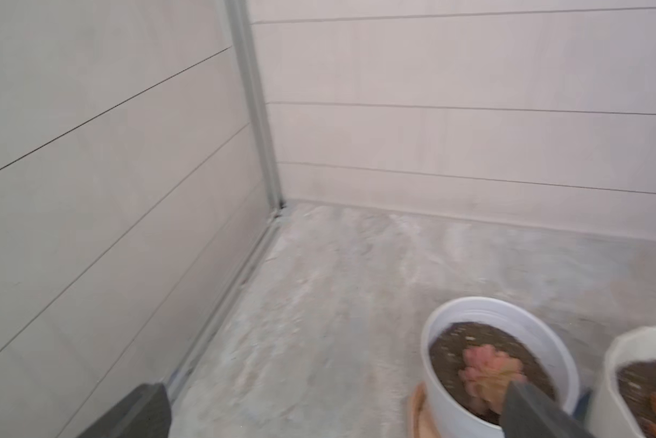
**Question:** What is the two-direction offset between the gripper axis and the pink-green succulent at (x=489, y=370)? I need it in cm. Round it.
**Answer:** 14 cm to the right, then 20 cm down.

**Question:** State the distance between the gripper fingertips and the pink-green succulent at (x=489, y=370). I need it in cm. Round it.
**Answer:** About 29 cm.

